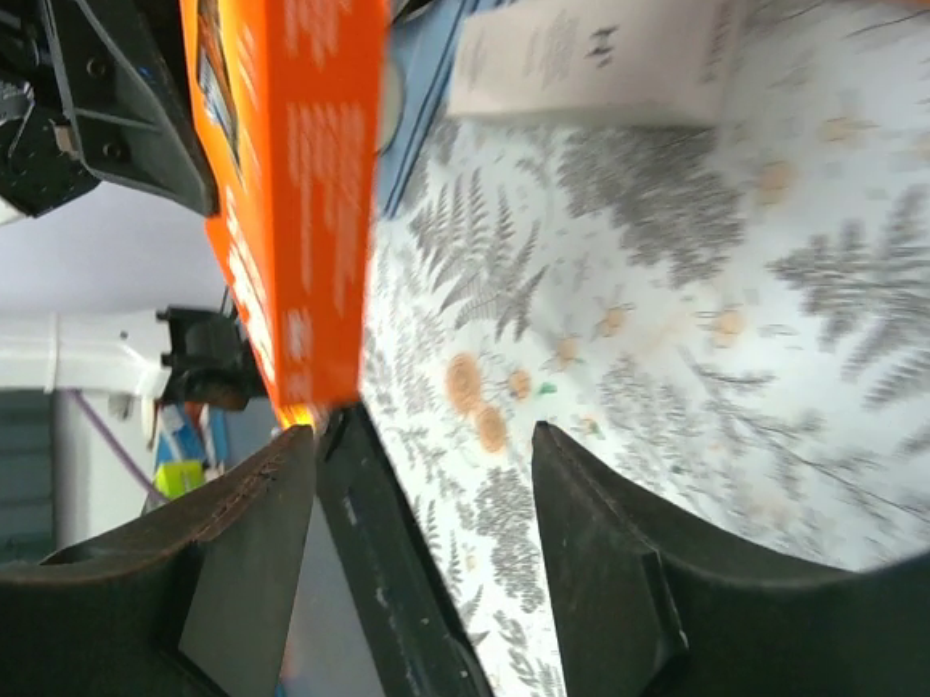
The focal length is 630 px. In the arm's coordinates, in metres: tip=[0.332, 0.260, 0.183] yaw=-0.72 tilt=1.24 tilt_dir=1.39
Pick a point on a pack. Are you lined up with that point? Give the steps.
Pack: pixel (293, 174)
Going straight down, the gripper lands at: (788, 425)
Offset right in the picture ≈ 0.005 m, ignoring height (the point only appears left of the landing spot because of the viewpoint)
Offset up in the picture ≈ 0.055 m
Picture right, in the arm's axes = (cos(yaw), sin(yaw)) = (cos(-0.72), sin(-0.72)) = (0.752, -0.659)
Picture up, in the arm's axes = (-sin(yaw), cos(yaw)) = (0.659, 0.752)
Move = offset right * picture right + offset up * picture up = 0.005 * (0.752, -0.659) + 0.055 * (0.659, 0.752) = (0.040, 0.038) m
Goal = tip + move = (0.332, 0.260) + (0.040, 0.038) = (0.372, 0.298) m
Length of the move = sqrt(0.040^2 + 0.038^2) = 0.055 m
Lined up (within 0.02 m)? 0.055 >= 0.02, so no
